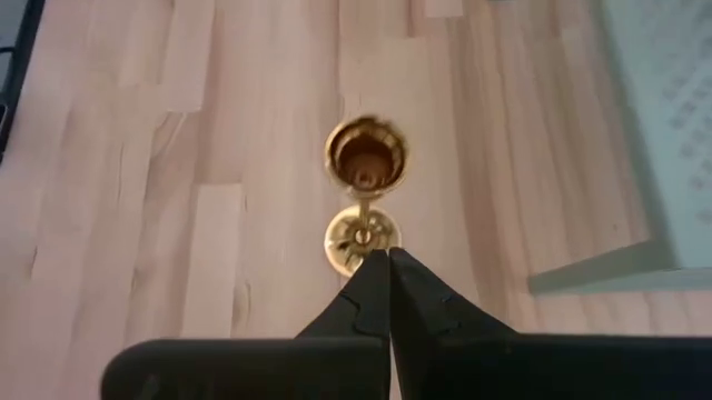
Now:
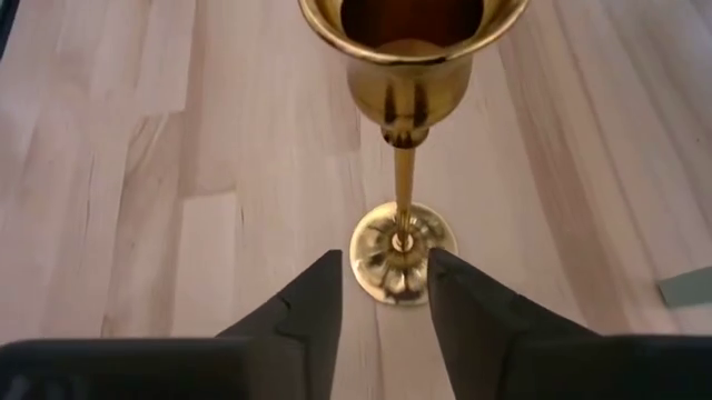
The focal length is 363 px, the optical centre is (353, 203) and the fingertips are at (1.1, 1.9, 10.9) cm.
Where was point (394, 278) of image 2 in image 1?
[355, 260]
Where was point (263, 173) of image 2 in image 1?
[263, 171]
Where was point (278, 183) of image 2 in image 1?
[275, 180]
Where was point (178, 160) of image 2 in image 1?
[195, 152]
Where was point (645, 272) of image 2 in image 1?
[524, 269]
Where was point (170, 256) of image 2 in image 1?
[187, 230]
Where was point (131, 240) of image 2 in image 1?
[156, 214]
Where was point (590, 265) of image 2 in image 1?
[489, 262]
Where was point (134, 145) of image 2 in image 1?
[158, 135]
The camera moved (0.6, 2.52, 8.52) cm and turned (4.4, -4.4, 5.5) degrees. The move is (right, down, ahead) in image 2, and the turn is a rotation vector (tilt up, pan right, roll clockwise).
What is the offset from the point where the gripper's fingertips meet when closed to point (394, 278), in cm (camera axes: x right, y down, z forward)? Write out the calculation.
Match in image 1: (355, 260)
Lens distortion: small
With the camera's turn undone = (355, 260) rotated by (-4.4, 4.4, -5.5) degrees = (390, 287)
Shift in y = 287 - 278 = 9 px, too small to triangulate
Estimated depth ~ 22.1 cm
Right of the camera = (x - centre x) * depth / focal length = (394 - 353) * 22.1 / 363 = 2.5 cm
Down from the camera = (y - centre y) * depth / focal length = (278 - 203) * 22.1 / 363 = 4.6 cm
Offset = (right, down, depth) - fingertips = (2.5, 4.6, 22.1) - (1.1, 1.9, 10.9) = (1.4, 2.7, 11.2) cm
Is that point where the fingertips would close? no
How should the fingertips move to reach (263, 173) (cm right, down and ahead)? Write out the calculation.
Match in image 1: (263, 171)
Lens distortion: small
With the camera's turn undone = (263, 171) rotated by (-4.4, 4.4, -5.5) degrees = (291, 206)
Shift in y = 206 - 173 = 33 px
Pixels from centre = 206 - 203 = 3 px
Depth = (focal length * move down - pixels from centre * move ahead) / shift = (363 * 2.52 - 3 * 8.52) / 33 = (914.76 - 25.56) / 33 = 889.2 / 33 = 26.9 cm
Right of the camera = (x - centre x) * depth / focal length = (263 - 353) * 26.9 / 363 = -6.7 cm
Down from the camera = (y - centre y) * depth / focal length = (173 - 203) * 26.9 / 363 = -2.2 cm
Offset = (right, down, depth) - fingertips = (-6.7, -2.2, 26.9) - (1.1, 1.9, 10.9) = (-7.8, -4.1, 16.0) cm
Is that point where the fingertips would close? no
